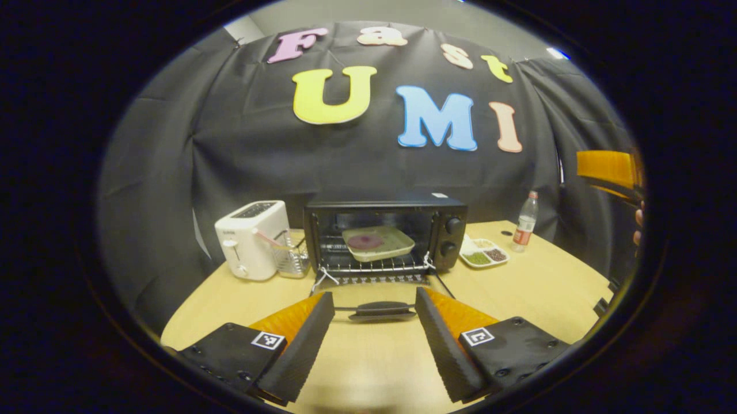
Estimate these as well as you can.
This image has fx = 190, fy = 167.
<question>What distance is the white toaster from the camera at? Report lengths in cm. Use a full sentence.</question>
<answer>Relative to the camera, the white toaster sits at a depth of 34.4 centimetres.</answer>
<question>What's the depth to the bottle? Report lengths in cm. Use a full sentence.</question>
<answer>The bottle is at a depth of 43.1 centimetres.</answer>
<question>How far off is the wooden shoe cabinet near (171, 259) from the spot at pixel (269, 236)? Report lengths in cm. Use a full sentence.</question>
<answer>I can't spot any wooden shoe cabinet.</answer>
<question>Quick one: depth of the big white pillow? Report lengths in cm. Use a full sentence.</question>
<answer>I don't see the big white pillow anywhere in the frame.</answer>
